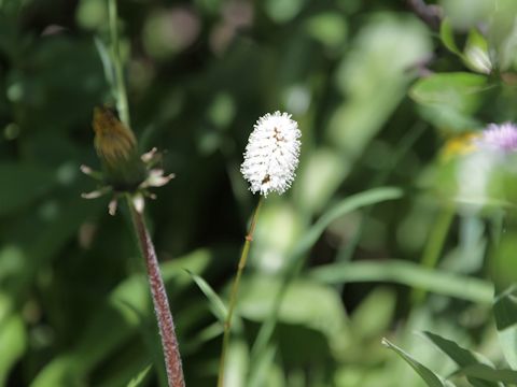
1. Before I do anything, I need to know how wide the withered flower head located at (122, 161) is. I need it in millimeters. Digits only.
24
2. Is the green leaf located at (407, 278) or is the withered flower head located at (122, 161) the farther one from the camera?
green leaf
